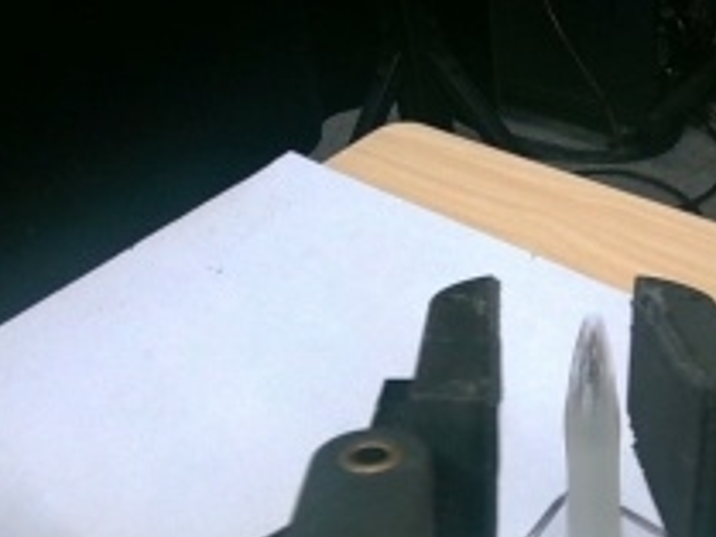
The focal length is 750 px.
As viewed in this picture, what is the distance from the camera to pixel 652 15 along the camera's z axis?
128.2 centimetres

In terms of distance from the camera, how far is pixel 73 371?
1.236ft

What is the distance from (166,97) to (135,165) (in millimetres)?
68

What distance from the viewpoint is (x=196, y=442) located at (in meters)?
0.33

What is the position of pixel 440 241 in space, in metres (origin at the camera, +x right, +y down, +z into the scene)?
(0.045, -0.015, 0.398)

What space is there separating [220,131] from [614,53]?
896 mm

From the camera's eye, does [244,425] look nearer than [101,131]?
Yes

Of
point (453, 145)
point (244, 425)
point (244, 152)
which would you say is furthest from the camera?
point (244, 152)

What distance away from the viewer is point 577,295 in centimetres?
34.1

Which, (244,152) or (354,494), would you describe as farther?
(244,152)

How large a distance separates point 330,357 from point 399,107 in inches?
44.53

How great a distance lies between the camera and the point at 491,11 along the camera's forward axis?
4.713ft

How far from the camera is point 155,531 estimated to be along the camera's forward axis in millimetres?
295

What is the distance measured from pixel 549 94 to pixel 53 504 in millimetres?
1363

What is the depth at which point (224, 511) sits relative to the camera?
0.967 ft

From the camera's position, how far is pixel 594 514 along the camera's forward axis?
10.7 cm

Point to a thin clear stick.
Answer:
(590,518)

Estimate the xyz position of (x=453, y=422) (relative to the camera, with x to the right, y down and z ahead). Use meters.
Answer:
(0.010, 0.016, 0.075)
